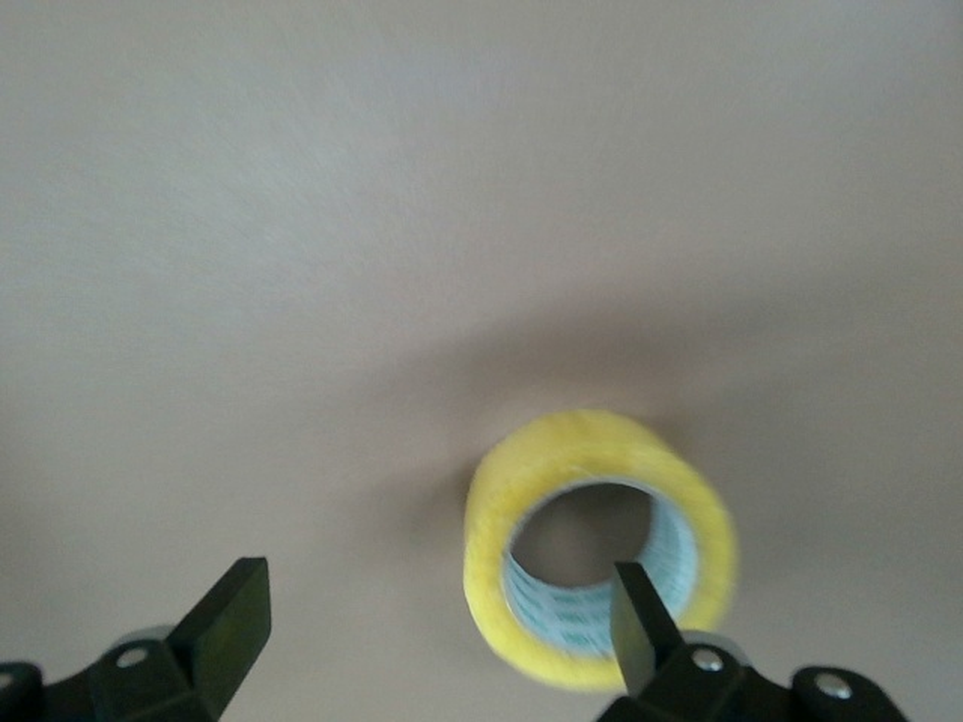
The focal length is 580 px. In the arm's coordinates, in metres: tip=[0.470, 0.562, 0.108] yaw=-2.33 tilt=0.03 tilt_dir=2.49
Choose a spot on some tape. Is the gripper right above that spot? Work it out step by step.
Tape: at (598, 545)
Spot straight below the gripper: (459, 453)
Offset right in the image ≈ 0.066 m
Offset up in the image ≈ -0.046 m
Image right, in the arm's axes = (cos(yaw), sin(yaw)) = (cos(-2.33), sin(-2.33)) = (-0.688, -0.725)
Image up, in the arm's axes = (-sin(yaw), cos(yaw)) = (0.725, -0.688)
Move = offset right × image right + offset up × image up = 0.066 × (-0.688, -0.725) + (-0.046) × (0.725, -0.688) = (-0.079, -0.016) m
New position = tip + move = (0.470, 0.562) + (-0.079, -0.016) = (0.391, 0.546) m
Length of the move = √((-0.079)² + (-0.016)²) = 0.081 m
Lined up (within 0.02 m)? 0.081 ≥ 0.02, so no
